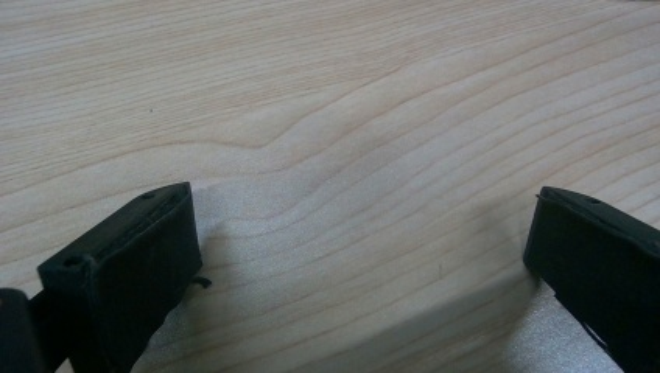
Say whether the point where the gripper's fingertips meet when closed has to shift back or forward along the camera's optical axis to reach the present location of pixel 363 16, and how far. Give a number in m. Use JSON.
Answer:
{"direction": "forward", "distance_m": 0.026}

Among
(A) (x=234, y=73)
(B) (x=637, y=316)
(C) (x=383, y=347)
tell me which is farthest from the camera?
(A) (x=234, y=73)

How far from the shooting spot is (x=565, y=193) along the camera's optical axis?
3.13 inches

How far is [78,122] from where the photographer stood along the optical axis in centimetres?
11.8

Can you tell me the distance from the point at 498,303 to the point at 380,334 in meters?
0.035

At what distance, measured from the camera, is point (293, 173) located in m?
0.109

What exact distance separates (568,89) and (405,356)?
0.111m

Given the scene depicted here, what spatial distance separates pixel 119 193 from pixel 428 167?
3.92 inches

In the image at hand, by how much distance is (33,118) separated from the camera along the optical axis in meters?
0.118

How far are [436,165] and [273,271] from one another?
61mm

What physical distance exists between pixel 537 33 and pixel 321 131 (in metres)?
0.098

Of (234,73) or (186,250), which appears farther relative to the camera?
(234,73)

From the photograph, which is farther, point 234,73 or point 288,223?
point 234,73

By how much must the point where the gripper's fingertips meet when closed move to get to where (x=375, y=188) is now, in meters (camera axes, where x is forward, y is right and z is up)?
(-0.006, 0.005, 0.007)

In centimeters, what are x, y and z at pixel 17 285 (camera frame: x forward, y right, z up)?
(9.5, -8.8, -2.8)

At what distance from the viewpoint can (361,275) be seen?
0.318 feet

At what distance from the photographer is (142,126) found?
11.7 cm

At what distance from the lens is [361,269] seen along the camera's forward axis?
0.098 metres

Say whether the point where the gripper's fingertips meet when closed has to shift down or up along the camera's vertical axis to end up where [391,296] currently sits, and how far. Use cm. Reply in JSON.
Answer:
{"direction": "down", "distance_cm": 2.3}

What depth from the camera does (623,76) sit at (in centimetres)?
12.5

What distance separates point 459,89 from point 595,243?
0.073 m

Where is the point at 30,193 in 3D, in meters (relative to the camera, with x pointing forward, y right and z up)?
(0.107, -0.096, -0.002)

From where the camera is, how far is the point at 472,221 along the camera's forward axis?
103 millimetres

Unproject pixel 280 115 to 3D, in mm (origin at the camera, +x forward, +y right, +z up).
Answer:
(119, -17, 25)

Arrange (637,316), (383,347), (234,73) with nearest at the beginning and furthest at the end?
(637,316), (383,347), (234,73)

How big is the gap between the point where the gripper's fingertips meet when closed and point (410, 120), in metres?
0.036
